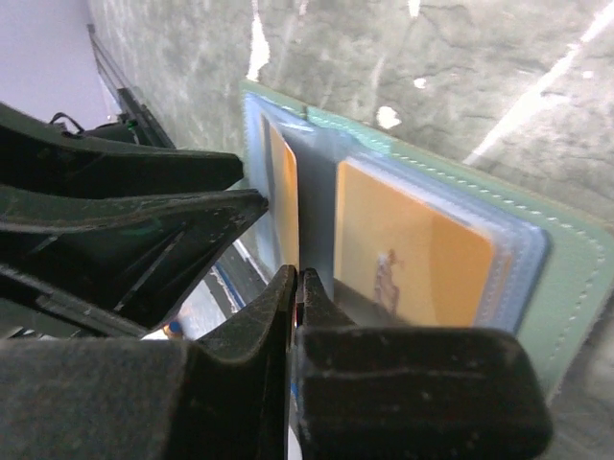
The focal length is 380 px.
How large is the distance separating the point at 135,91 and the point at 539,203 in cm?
44.0

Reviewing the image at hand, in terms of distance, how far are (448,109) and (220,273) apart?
259mm

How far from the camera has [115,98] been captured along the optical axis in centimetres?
53.6

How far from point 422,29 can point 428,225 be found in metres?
0.048

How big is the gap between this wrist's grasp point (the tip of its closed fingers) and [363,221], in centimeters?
3.8

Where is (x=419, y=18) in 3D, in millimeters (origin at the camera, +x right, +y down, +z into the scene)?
(25, -50, 90)

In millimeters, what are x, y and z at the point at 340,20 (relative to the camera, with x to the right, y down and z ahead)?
(8, -62, 113)

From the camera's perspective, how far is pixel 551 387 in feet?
0.289

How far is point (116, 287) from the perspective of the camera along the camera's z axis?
160mm

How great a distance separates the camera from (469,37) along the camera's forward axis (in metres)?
0.081

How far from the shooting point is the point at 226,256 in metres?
0.294

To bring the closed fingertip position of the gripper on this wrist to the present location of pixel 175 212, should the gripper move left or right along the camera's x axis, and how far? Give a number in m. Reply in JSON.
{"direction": "left", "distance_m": 0.054}

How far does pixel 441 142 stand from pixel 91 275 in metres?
0.142

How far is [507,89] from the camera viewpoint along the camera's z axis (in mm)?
78

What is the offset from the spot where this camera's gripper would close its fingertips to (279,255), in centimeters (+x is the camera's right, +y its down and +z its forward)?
(-1.4, -0.3, 4.1)

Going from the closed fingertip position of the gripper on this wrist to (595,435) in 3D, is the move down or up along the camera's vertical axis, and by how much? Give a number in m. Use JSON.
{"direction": "down", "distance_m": 0.030}

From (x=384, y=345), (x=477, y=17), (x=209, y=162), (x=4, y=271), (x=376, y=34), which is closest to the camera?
(x=384, y=345)

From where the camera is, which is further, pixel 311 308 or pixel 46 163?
pixel 46 163

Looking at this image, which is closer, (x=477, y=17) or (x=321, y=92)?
(x=477, y=17)

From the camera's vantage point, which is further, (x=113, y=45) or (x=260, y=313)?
(x=113, y=45)

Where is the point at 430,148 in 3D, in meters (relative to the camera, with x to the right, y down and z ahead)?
(0.031, -0.021, 0.099)

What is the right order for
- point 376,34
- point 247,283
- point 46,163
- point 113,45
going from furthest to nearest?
point 113,45 → point 247,283 → point 46,163 → point 376,34

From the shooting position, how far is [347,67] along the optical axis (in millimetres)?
117

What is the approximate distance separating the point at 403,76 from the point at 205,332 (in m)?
0.447

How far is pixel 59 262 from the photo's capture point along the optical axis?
142 millimetres

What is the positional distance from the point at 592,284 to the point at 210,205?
0.440 feet

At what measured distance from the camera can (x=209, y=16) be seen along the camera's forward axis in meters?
0.192
